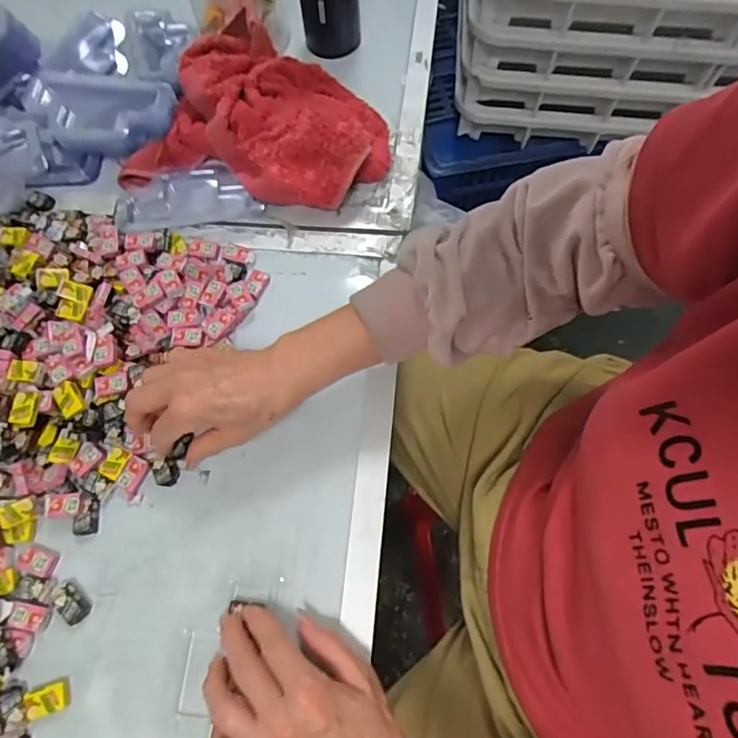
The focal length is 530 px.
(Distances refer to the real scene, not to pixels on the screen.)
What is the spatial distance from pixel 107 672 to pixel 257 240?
1.217 ft

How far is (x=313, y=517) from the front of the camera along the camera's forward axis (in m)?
0.41

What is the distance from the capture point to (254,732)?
319mm

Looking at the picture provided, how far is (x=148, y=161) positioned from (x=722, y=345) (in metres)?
0.52

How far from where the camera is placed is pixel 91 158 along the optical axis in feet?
1.75

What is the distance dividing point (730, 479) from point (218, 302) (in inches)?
15.29

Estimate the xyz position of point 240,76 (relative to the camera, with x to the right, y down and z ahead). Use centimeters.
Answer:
(-13.0, -29.5, 52.8)

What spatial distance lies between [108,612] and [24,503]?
4.17 inches

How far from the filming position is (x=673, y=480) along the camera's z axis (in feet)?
0.79

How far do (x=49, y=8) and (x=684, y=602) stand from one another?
90.4 centimetres

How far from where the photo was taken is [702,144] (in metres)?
0.23

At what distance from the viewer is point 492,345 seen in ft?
1.33

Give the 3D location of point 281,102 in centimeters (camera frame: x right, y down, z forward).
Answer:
(-8.8, -26.6, 52.4)

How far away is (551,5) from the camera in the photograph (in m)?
0.62

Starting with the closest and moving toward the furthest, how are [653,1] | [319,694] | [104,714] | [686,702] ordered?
[686,702] → [319,694] → [104,714] → [653,1]

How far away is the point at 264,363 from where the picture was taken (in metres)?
0.38

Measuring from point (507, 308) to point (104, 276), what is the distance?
1.148ft

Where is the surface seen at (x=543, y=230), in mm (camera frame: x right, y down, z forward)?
(106, -84, 326)

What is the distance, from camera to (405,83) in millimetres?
568

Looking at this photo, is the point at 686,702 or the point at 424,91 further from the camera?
the point at 424,91

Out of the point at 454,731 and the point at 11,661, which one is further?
the point at 454,731

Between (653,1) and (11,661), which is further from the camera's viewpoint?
(653,1)

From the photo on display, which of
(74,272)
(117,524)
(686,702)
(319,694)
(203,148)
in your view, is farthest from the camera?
(203,148)
